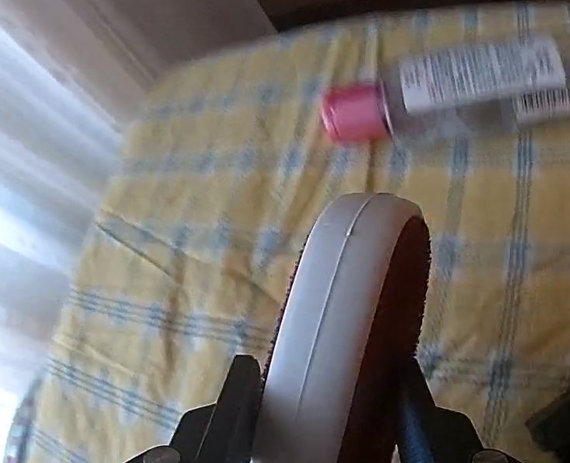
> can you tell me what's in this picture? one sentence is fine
a gripper holds a white, rounded object with a dark reddish-brown side above a checked cloth, with a clear labelled bottle lying nearby and a pale curtain-like fabric at the left.
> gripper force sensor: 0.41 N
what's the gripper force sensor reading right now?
0.41 N
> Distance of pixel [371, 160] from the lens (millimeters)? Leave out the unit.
217
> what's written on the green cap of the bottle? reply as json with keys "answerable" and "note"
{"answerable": false, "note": "the bottle's cap is pink, not green, and no writing can be made out on it"}
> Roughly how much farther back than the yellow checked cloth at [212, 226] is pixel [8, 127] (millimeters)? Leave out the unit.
79
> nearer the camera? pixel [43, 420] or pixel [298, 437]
pixel [298, 437]
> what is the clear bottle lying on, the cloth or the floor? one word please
cloth
